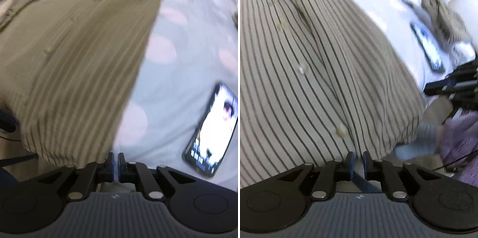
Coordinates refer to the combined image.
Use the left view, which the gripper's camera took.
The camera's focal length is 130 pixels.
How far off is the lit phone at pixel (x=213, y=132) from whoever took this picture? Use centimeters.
17.2
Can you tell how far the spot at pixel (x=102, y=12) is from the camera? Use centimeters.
21.3
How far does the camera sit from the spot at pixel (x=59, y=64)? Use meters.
0.184
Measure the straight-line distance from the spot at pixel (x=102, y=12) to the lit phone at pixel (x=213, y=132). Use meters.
0.293
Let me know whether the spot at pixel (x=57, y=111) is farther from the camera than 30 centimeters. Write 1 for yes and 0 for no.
0
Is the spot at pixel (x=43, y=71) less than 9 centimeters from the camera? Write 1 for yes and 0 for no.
0
